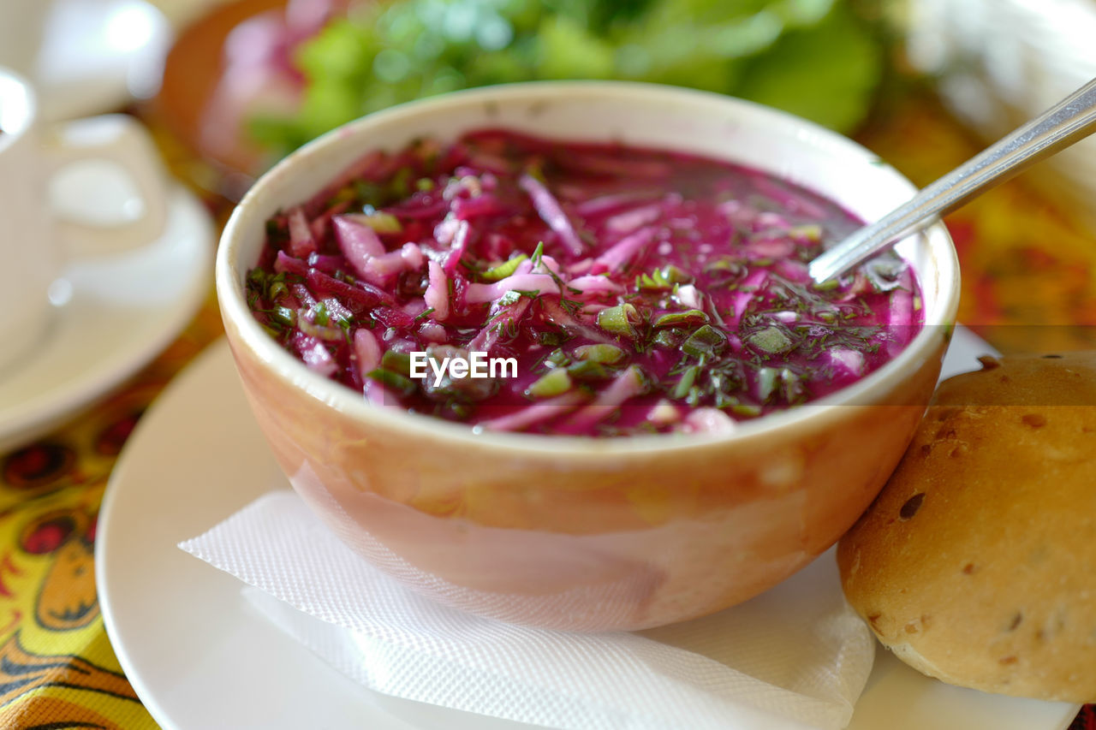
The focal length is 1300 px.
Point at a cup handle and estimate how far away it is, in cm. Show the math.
Pixel: (132, 160)
Endpoints: (98, 116), (125, 250)
Apparent size = sqrt((125 - 98)^2 + (250 - 116)^2) = 137 px
Actual size: about 3.8 cm
Distance from the camera = focal length * actual size / apparent size = 1300 * 3.8 / 137 = 36.1 cm
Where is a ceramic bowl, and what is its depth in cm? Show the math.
Pixel: (590, 488)
Endpoints: (255, 417), (935, 378)
Apparent size = sqrt((935 - 255)^2 + (417 - 378)^2) = 681 px
Actual size: about 12.0 cm
Distance from the camera = focal length * actual size / apparent size = 1300 * 12.0 / 681 = 22.9 cm
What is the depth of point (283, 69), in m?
0.447
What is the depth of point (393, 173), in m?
0.311
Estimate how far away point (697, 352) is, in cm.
24.9
